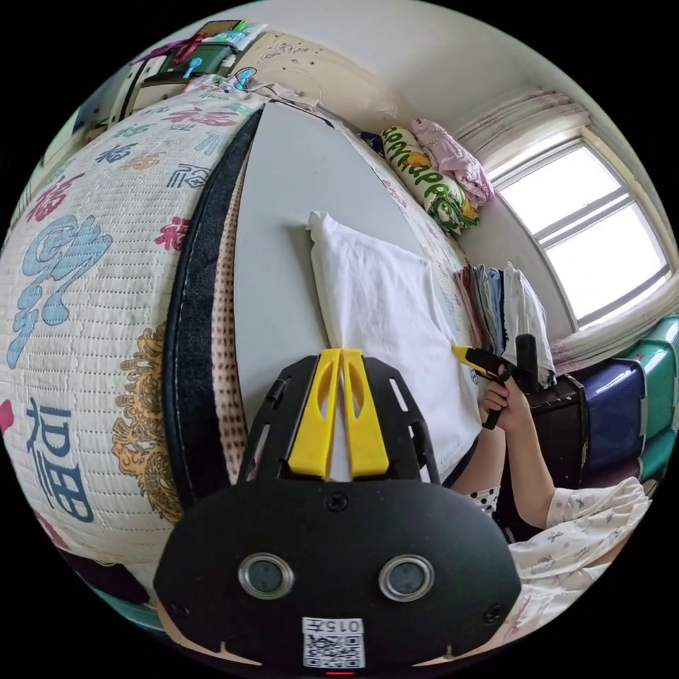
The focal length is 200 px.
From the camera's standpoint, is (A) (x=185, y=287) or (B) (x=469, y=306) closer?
(A) (x=185, y=287)

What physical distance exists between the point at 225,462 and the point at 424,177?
5.807ft

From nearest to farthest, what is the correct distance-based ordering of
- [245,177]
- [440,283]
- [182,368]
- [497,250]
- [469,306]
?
[182,368]
[245,177]
[440,283]
[469,306]
[497,250]

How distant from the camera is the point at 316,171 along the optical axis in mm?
369

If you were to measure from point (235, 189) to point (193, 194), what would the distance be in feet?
0.211

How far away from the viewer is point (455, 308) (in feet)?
2.099

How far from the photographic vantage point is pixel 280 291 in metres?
0.209

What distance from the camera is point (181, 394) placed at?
0.128 meters

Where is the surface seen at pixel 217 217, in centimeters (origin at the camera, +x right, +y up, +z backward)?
(-15.7, 16.4, -19.2)

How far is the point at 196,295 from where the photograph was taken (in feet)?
0.524

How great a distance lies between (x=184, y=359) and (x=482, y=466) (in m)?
0.711

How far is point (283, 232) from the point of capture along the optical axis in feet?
0.788

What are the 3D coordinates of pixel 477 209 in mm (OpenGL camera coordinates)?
(1264, 1274, -1317)

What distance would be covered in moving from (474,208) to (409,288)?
177.6 centimetres

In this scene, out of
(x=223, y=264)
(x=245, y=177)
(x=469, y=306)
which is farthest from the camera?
(x=469, y=306)

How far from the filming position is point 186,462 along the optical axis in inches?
4.33

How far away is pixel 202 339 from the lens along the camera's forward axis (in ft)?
0.501

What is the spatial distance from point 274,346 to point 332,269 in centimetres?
11.9

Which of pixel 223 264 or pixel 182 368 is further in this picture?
pixel 223 264

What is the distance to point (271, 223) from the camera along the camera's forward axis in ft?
0.764

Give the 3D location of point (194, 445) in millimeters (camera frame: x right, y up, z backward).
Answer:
(-115, -78, -120)

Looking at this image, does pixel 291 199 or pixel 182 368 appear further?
pixel 291 199

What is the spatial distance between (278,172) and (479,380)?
78.9 centimetres
